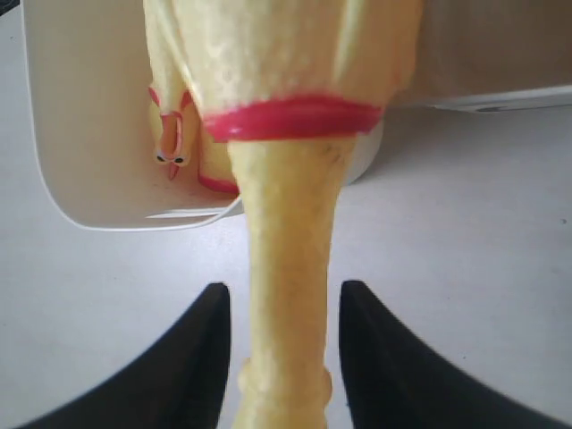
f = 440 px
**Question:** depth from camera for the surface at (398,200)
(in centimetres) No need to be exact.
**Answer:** 29 cm, roughly.

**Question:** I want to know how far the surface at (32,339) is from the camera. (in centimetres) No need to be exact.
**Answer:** About 59 cm.

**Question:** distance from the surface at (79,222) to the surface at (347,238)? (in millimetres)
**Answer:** Roughly 174 mm in a straight line.

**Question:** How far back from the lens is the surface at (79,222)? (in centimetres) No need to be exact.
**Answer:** I'd say 24 cm.

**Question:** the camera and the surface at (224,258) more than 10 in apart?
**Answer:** Yes

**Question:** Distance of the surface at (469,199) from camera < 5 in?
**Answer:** No

